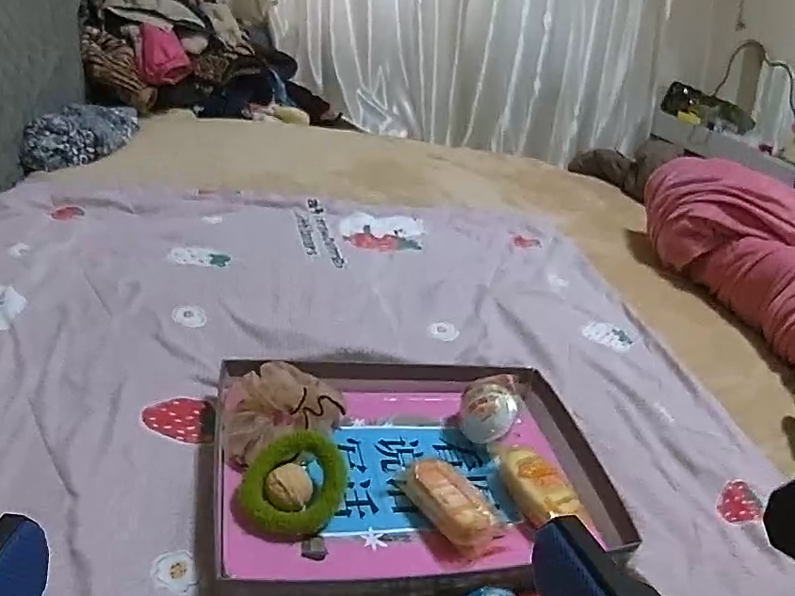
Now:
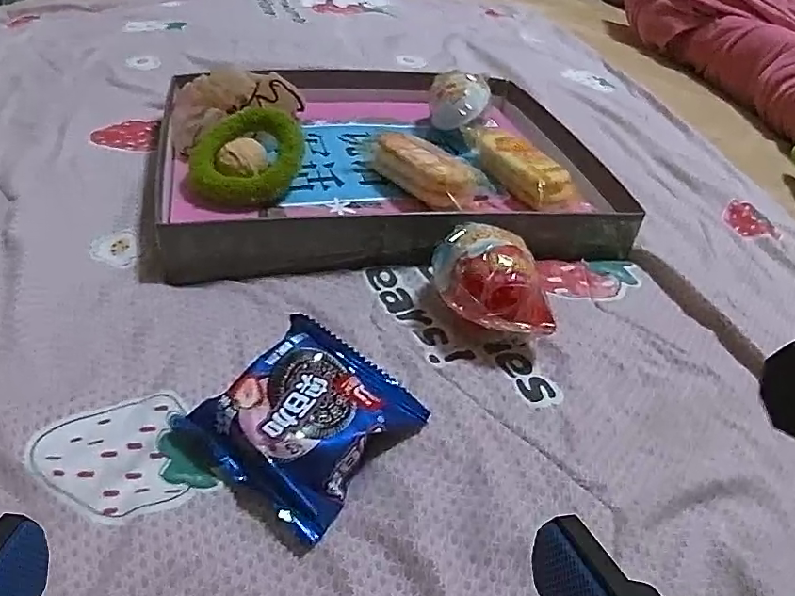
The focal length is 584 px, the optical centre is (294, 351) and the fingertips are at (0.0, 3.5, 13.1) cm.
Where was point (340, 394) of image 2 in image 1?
out of view
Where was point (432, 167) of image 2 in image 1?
[459, 512]
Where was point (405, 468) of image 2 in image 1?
out of view
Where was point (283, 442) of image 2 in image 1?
out of view
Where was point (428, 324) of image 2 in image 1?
out of view
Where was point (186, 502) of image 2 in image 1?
out of view
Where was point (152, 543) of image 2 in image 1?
out of view
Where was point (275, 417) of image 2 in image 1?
out of view
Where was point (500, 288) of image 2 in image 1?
out of view
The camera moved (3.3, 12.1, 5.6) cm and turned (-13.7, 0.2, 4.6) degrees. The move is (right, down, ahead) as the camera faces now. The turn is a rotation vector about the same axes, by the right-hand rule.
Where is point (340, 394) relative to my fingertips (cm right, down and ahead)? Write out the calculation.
Same point in image 1: out of view, so can't triangulate
Estimated depth ≈ 22.0 cm
Right of the camera = (x − centre x) × depth ÷ focal length = (340 − 294) × 22.0 ÷ 584 = 1.7 cm
Down from the camera = (y − centre y) × depth ÷ focal length = (394 − 351) × 22.0 ÷ 584 = 1.6 cm
From the fingertips = (right, down, depth) − fingertips = (1.7, 1.6, 22.0) − (0.0, 3.5, 13.1) = (1.7, -1.9, 8.9) cm
Is that point where the fingertips would close? no
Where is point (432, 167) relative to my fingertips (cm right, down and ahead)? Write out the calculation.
Same point in image 1: (459, 512)
Lens distortion: too large to triangulate
Estimated depth ≈ 33.8 cm
Right of the camera ≈ 8.5 cm
Down from the camera ≈ -11.3 cm
From the fingertips = (right, down, depth) − fingertips = (8.5, -11.3, 33.8) − (0.0, 3.5, 13.1) = (8.5, -14.8, 20.7) cm
Is that point where the fingertips would close? no
